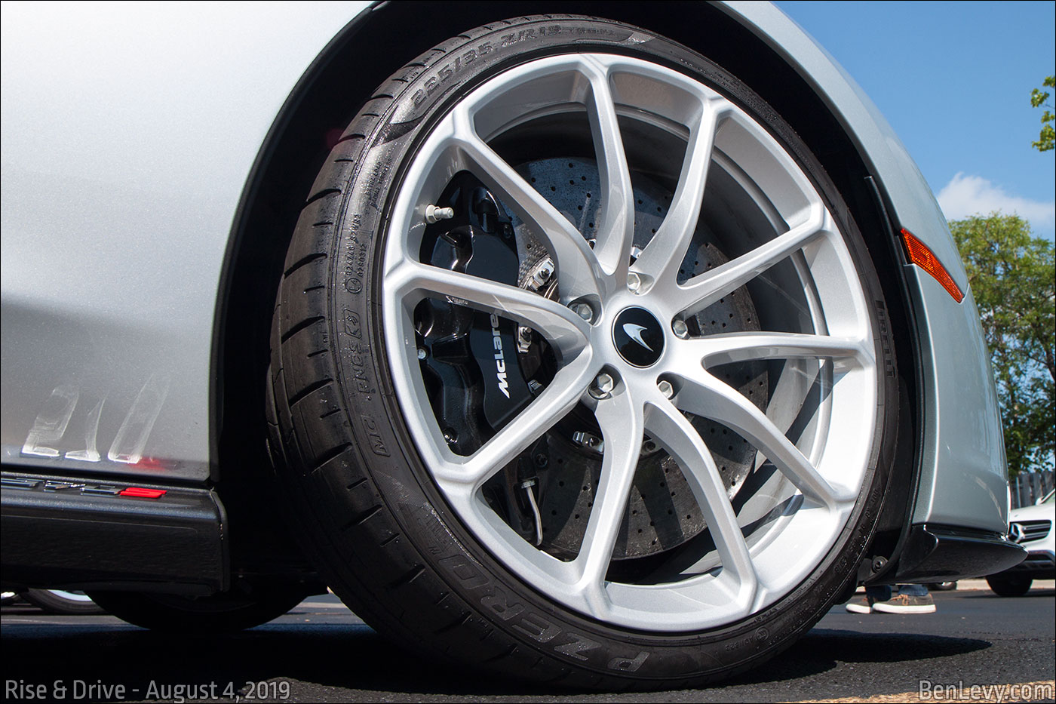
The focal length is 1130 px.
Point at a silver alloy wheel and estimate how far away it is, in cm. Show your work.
Position in the image: (673, 367)
Endpoints: (530, 63), (762, 604)
Size in the image = sqrt((762 - 530)^2 + (604 - 63)^2) = 589 px
Actual size ≈ 54.9 cm
Distance = focal length * actual size / size in the image = 1130 * 54.9 / 589 = 105.3 cm
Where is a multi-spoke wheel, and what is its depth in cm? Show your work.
Position in the image: (584, 361)
Endpoints: (462, 39), (695, 674)
Size in the image = sqrt((695 - 462)^2 + (674 - 39)^2) = 676 px
Actual size ≈ 62.2 cm
Distance = focal length * actual size / size in the image = 1130 * 62.2 / 676 = 104.0 cm
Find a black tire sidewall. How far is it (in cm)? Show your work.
Position in the image: (403, 456)
Endpoints: (430, 66), (667, 674)
Size in the image = sqrt((667 - 430)^2 + (674 - 66)^2) = 653 px
Actual size ≈ 54.1 cm
Distance = focal length * actual size / size in the image = 1130 * 54.1 / 653 = 93.6 cm
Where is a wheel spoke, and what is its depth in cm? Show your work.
Position in the image: (609, 488)
Endpoints: (590, 598), (628, 391)
Size in the image = sqrt((628 - 590)^2 + (598 - 391)^2) = 210 px
Actual size ≈ 18.7 cm
Distance = focal length * actual size / size in the image = 1130 * 18.7 / 210 = 100.6 cm
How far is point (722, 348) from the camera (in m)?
1.10
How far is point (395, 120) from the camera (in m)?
0.97
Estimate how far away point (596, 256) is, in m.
1.05
